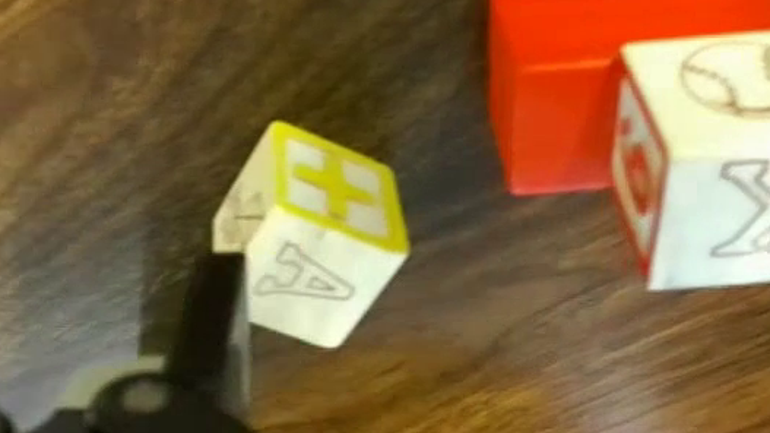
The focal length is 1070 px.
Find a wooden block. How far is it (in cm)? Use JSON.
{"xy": [741, 130], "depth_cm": 15.9}
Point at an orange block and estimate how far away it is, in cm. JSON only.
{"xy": [566, 25], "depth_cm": 19.1}
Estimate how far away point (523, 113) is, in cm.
18.8
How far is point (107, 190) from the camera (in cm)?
23.3
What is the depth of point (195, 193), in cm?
23.4
